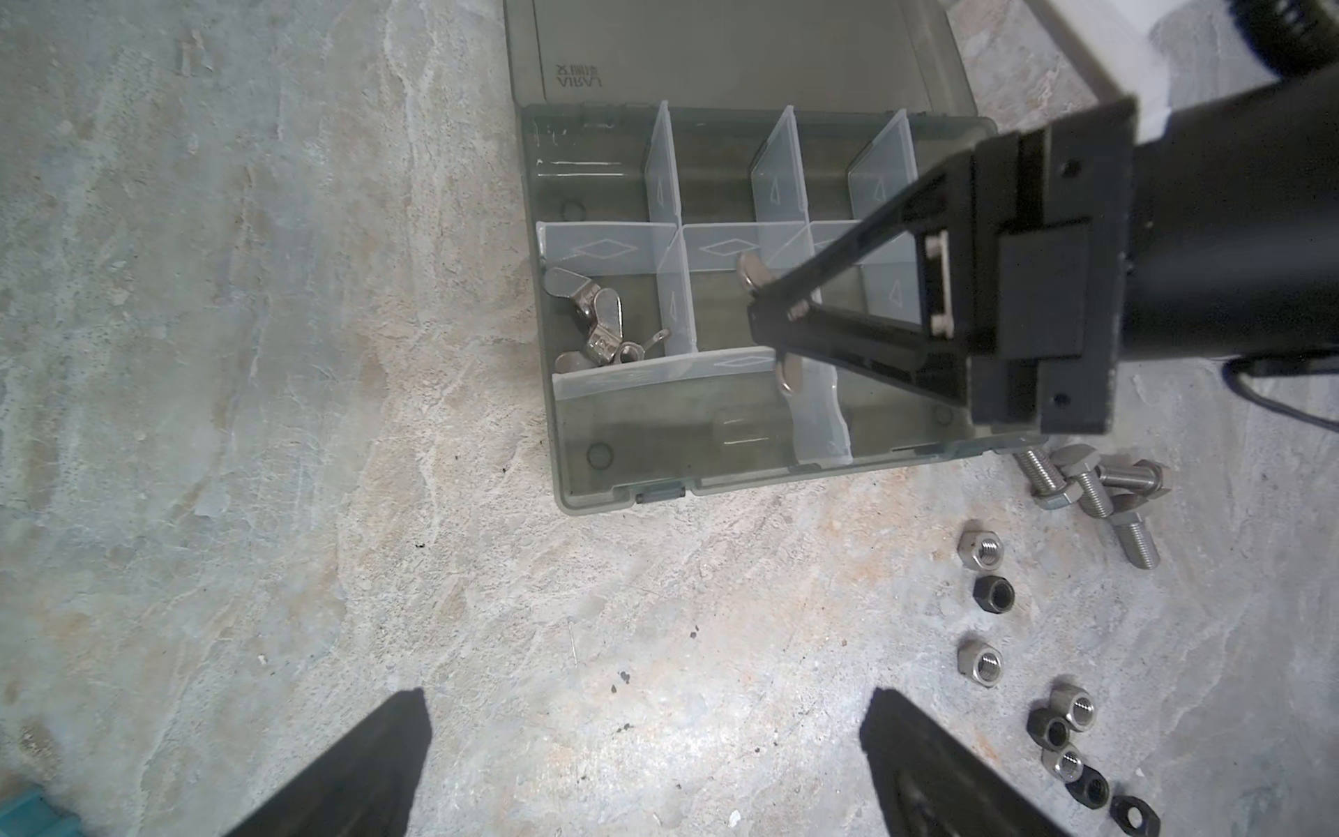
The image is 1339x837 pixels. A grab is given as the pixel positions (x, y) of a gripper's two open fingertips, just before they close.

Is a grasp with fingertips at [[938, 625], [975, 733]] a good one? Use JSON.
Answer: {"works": false, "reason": "slips"}

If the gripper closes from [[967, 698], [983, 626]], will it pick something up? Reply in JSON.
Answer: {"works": true}

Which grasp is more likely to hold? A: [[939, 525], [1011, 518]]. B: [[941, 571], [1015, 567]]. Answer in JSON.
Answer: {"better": "B", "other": "slips"}

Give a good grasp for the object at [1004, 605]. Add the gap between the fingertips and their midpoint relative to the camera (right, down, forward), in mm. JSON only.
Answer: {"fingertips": [[953, 578], [1006, 561]], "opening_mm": 45, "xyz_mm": [228, 82, 320]}

